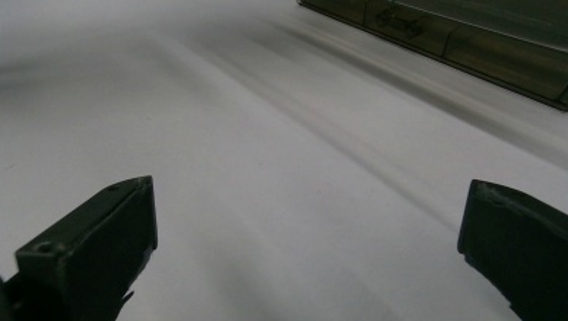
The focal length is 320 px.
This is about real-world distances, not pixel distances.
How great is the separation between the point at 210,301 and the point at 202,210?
47 mm

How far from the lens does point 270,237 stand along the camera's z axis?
15.0cm

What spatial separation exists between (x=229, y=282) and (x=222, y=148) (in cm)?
8.3

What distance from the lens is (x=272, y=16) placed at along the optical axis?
0.299 metres

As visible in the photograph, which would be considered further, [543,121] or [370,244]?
[543,121]

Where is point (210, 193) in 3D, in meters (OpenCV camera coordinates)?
(-0.039, 0.018, 0.170)

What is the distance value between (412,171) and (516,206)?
0.348ft

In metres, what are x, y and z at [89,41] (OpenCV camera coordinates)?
(-0.190, -0.116, 0.303)

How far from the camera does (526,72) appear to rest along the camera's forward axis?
191mm

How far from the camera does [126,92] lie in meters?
0.239

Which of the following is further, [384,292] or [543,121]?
[543,121]

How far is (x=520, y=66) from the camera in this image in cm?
19.1

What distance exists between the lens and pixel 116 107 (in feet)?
0.751

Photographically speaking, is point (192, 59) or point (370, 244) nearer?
point (370, 244)

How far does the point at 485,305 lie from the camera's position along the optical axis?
0.405 feet

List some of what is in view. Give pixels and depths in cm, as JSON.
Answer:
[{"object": "box", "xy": [467, 38], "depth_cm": 20.6}]

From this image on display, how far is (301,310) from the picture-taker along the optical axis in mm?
128

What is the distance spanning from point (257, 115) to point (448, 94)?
123mm
